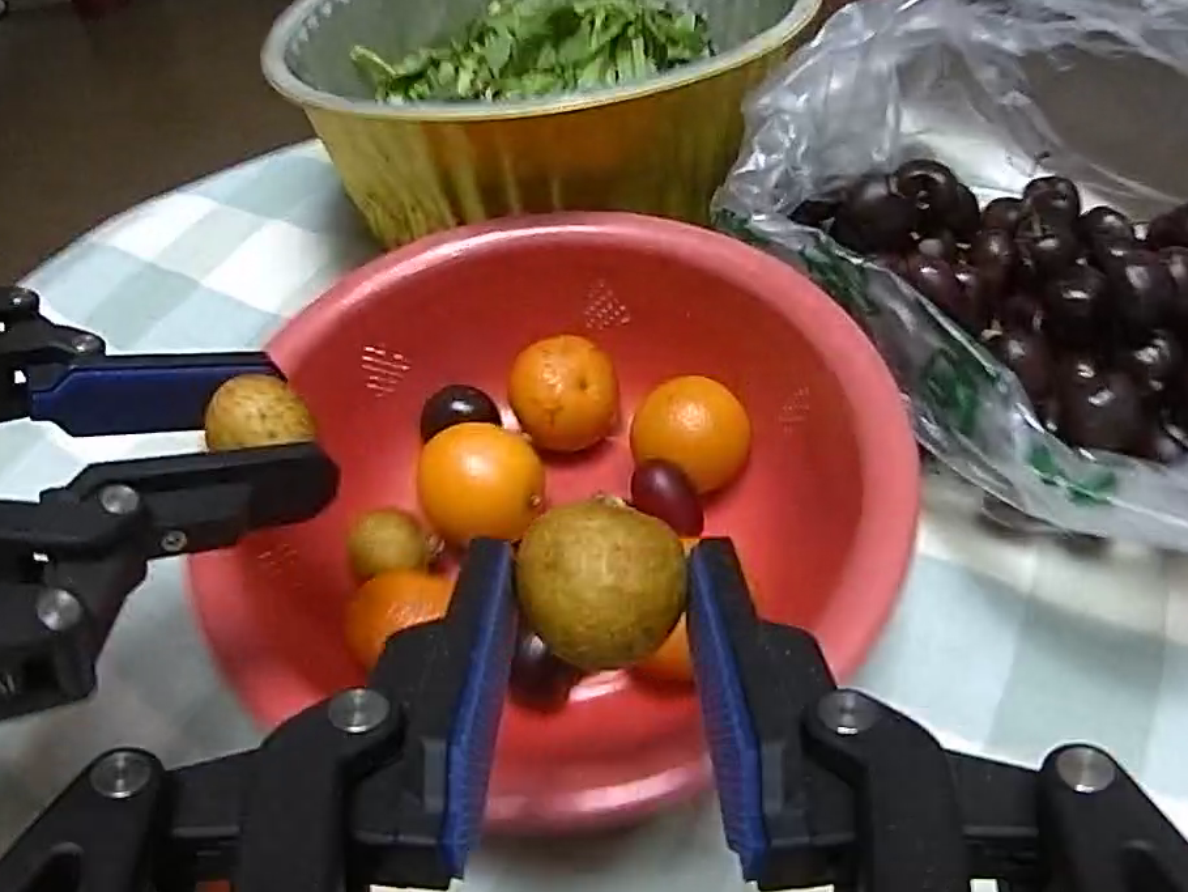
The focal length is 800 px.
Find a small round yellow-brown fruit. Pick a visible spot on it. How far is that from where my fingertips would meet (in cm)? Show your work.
Where the fingertips would meet: at (604, 579), depth ~ 12.9 cm
Small round yellow-brown fruit: at (597, 569), depth ~ 11.3 cm
Forward = object depth - fingertip depth = 11.3 - 12.9 = -1.6 cm
Right of the fingertips ~ -0.1 cm
Down from the fingertips ~ -0.6 cm
Straight-line distance = sqrt(forward**2 + right**2 + down**2) = sqrt((-1.6)**2 + (-0.1)**2 + (-0.6)**2) = 1.7 cm
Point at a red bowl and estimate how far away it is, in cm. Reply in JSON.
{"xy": [824, 510], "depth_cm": 20.7}
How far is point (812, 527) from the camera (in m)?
0.209
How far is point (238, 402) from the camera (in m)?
0.164
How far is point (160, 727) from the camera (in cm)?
20.4
